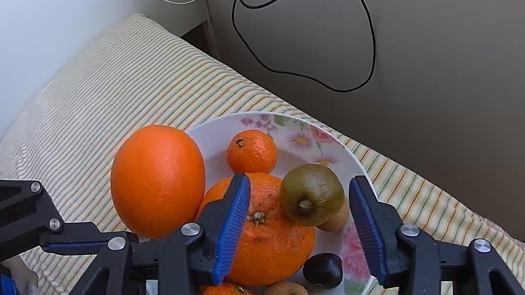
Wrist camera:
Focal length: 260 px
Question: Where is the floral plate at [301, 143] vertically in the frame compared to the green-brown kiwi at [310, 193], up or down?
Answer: up

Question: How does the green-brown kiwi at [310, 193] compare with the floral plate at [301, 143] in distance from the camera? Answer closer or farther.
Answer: closer

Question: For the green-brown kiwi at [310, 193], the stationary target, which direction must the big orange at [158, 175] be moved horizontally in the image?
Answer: right

